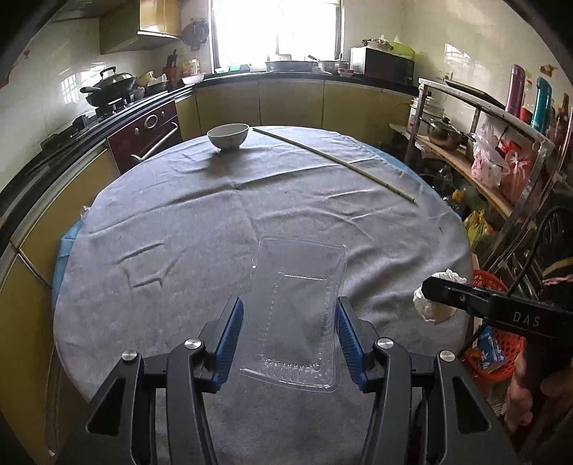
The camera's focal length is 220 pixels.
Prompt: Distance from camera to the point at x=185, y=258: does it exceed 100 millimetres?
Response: Yes.

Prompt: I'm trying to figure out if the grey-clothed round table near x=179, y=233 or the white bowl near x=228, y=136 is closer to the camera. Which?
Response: The grey-clothed round table is nearer.

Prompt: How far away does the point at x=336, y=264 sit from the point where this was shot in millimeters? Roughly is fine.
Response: Close to 194 millimetres.

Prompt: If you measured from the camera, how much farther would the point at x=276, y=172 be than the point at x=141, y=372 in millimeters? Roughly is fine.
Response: The point at x=276, y=172 is 391 millimetres farther back.

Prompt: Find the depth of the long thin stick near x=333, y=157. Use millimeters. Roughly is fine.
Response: It's roughly 499 millimetres from the lens.

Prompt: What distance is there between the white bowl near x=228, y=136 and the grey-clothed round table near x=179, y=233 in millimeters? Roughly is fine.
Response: Straight line: 304 millimetres.

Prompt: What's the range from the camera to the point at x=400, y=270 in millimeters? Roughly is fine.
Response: About 276 millimetres from the camera.

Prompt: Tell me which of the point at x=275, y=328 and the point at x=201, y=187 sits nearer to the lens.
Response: The point at x=275, y=328 is in front.

